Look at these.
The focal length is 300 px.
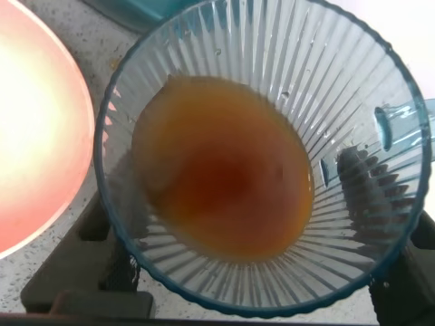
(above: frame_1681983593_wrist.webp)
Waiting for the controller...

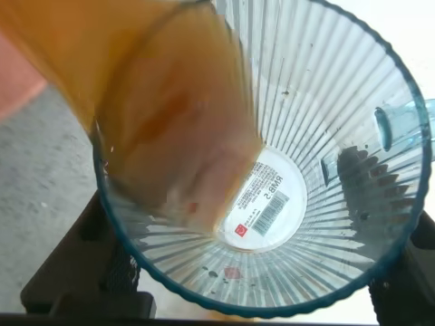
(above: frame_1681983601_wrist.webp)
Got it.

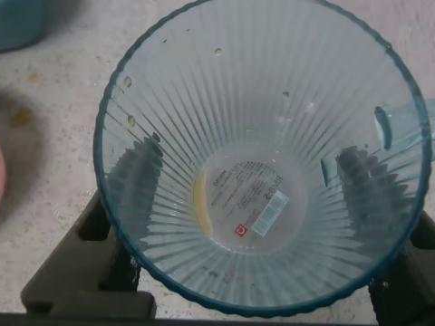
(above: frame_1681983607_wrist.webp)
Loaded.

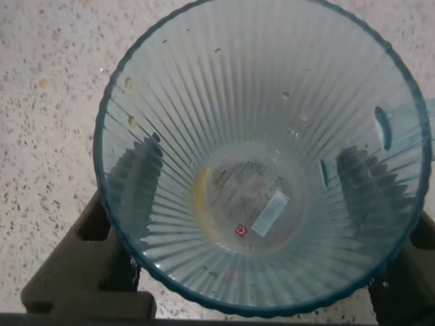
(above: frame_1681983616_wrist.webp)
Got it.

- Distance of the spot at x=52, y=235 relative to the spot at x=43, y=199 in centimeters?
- approx. 2.7 centimeters
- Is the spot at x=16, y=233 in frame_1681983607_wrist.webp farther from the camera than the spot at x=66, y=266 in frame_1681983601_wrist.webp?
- yes
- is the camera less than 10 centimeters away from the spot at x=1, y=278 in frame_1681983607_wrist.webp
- no
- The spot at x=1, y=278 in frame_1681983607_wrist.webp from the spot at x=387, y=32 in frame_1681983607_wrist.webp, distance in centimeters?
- approx. 48.0 centimeters
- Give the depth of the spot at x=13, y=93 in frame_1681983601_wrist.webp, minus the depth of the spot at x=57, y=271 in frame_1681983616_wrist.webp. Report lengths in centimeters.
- 5.4 centimeters
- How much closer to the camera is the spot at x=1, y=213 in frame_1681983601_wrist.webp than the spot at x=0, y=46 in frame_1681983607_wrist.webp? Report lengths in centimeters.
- 7.9 centimeters
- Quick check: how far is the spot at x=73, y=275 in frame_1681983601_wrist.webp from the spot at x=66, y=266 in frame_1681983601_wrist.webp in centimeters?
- approx. 0.3 centimeters
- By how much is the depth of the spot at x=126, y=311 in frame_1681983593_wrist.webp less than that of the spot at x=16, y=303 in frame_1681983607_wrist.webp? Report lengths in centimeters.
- 18.2 centimeters
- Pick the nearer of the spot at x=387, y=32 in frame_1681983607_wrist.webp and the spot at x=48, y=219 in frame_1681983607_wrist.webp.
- the spot at x=48, y=219 in frame_1681983607_wrist.webp
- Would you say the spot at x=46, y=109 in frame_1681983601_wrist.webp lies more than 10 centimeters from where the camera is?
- yes
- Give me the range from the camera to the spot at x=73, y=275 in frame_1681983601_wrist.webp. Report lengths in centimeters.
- approx. 7.0 centimeters
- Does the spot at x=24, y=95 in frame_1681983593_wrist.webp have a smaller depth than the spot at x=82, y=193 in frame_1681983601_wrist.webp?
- yes
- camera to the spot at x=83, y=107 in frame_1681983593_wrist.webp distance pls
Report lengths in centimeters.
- approx. 17.6 centimeters
